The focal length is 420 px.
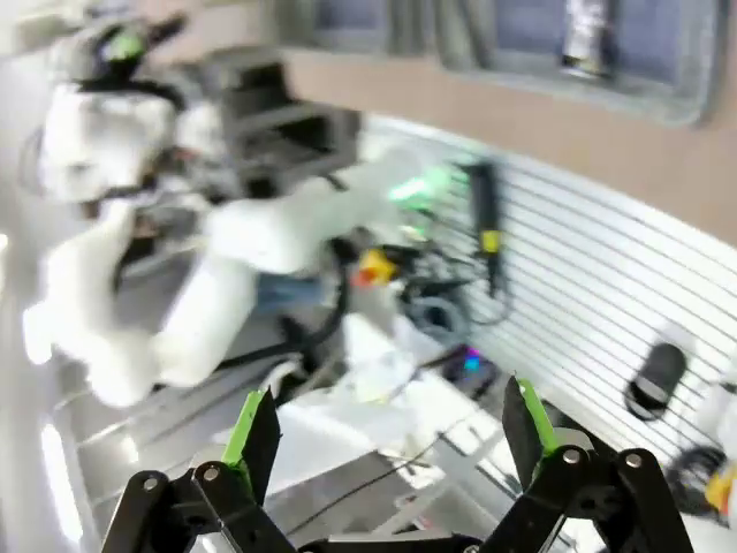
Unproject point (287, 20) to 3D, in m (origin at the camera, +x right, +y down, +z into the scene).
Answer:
(-0.137, -0.455, 0.615)

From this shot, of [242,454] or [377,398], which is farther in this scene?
[377,398]

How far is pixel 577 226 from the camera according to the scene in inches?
23.60

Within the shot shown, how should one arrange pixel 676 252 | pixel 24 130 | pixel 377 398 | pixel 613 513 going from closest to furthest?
pixel 613 513 → pixel 676 252 → pixel 377 398 → pixel 24 130

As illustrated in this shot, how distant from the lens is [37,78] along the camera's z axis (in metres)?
3.226

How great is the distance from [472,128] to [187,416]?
10.837 ft

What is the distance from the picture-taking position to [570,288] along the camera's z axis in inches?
25.97

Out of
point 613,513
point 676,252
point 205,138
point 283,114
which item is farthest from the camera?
point 283,114

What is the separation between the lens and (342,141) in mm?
2030

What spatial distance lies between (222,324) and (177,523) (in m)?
0.611

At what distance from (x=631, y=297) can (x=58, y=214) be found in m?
5.641

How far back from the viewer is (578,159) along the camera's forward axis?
41.3cm

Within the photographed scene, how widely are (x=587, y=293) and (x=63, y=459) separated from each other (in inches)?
134.11

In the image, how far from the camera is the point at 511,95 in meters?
0.443

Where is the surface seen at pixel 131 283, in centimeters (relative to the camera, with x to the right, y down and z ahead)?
(-285.4, -2.7, 458.2)

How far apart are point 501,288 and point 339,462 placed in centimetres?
45.1

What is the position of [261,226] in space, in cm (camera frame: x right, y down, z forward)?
(-16.1, -9.1, 62.8)

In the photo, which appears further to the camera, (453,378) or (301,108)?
(301,108)

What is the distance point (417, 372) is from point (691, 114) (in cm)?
79.4

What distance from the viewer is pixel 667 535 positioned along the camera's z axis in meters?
0.064

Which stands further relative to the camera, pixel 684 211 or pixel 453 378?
pixel 453 378

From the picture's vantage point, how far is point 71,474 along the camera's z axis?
233.8 cm

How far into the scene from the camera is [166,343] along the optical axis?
627mm
